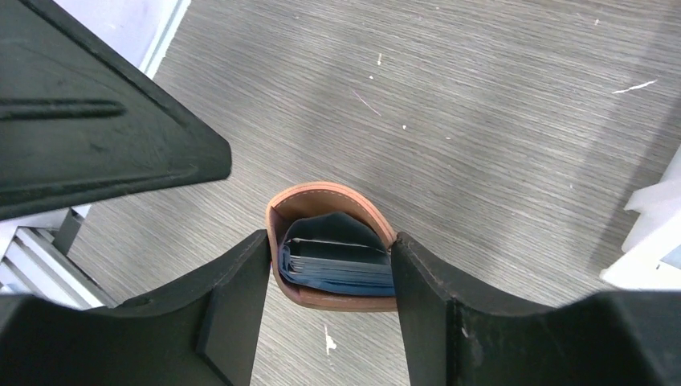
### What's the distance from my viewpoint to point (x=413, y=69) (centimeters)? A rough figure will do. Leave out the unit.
29

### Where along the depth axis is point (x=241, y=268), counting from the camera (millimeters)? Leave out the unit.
102

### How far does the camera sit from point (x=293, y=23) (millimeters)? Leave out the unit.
339

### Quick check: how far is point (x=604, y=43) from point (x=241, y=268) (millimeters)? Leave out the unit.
296

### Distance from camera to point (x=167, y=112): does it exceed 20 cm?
No.

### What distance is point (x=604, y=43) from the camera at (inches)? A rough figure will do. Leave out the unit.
10

